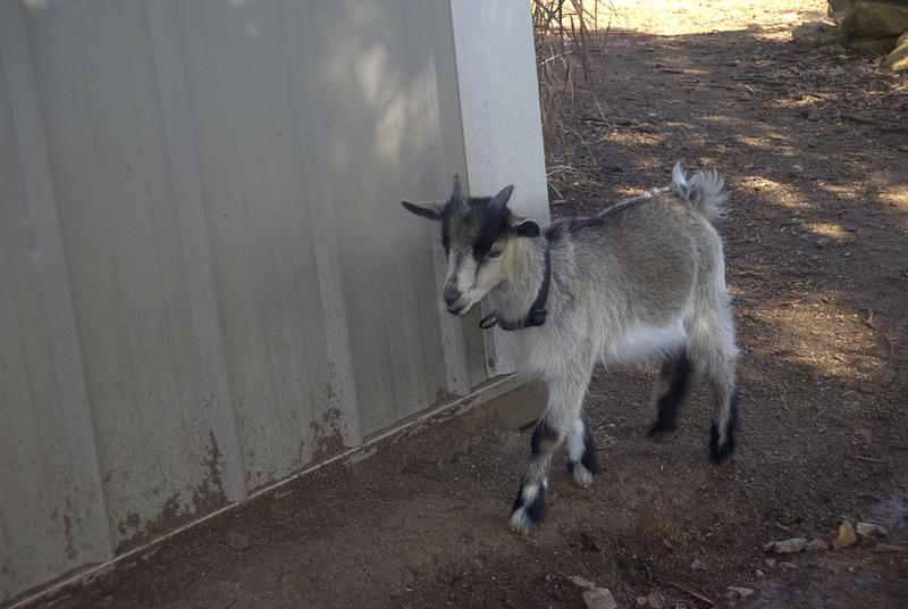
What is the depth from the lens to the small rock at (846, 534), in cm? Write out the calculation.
Opposite edges: (845, 520), (845, 547)
Physical span parallel to the image plane ≈ 10.6 cm
Span in pixels = 547 − 520 = 27 px
Focal length ≈ 870 px
Depth = focal length × physical span / span in pixels = 870 × 10.6 / 27 = 341.6 cm
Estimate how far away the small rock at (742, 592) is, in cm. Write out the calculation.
Opposite edges: (726, 588), (754, 593)
Physical span parallel to the image plane ≈ 10.3 cm
Span in pixels = √((754 − 726)² + (593 − 588)²) = 28 px
Depth = focal length × physical span / span in pixels = 870 × 10.3 / 28 = 320.0 cm
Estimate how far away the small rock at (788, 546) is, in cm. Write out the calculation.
Opposite edges: (762, 549), (806, 543)
Physical span parallel to the image plane ≈ 17.2 cm
Span in pixels = √((806 − 762)² + (549 − 543)²) = 44 px
Depth = focal length × physical span / span in pixels = 870 × 17.2 / 44 = 340.1 cm
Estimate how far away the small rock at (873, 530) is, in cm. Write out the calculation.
Opposite edges: (854, 528), (888, 532)
Physical span parallel to the image plane ≈ 13.0 cm
Span in pixels = √((888 − 854)² + (532 − 528)²) = 34 px
Depth = focal length × physical span / span in pixels = 870 × 13.0 / 34 = 332.6 cm
